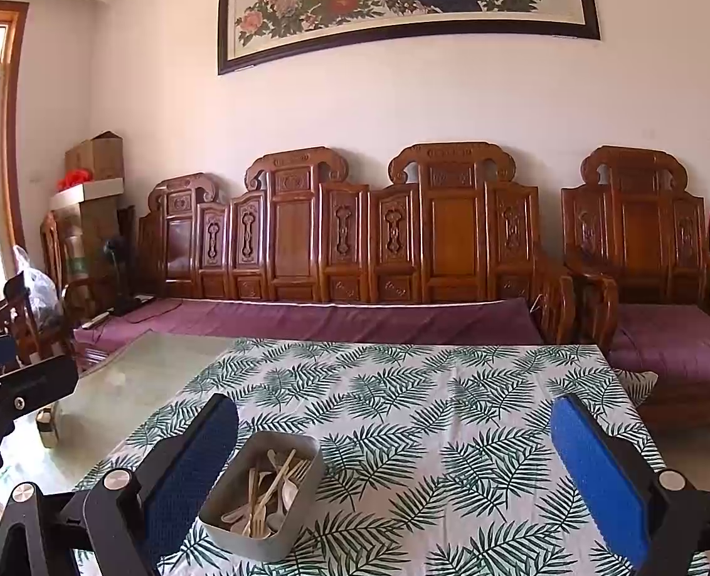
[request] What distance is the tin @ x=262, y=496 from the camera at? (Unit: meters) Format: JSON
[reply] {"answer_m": 0.484}
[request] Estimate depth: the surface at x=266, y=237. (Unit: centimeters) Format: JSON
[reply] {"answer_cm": 175.8}
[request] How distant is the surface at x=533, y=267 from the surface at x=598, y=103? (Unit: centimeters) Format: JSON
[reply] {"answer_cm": 76.9}
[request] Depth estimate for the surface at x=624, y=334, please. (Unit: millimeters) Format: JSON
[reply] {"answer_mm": 987}
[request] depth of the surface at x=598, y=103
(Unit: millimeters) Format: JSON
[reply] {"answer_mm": 1233}
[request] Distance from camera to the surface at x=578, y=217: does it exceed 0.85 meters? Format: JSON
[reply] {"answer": true}
